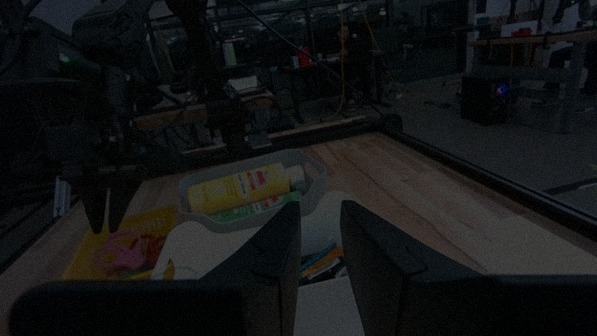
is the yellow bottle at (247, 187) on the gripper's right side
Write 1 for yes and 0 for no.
0

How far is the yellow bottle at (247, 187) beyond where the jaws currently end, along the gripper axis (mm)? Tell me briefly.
277 mm from the fingertips.

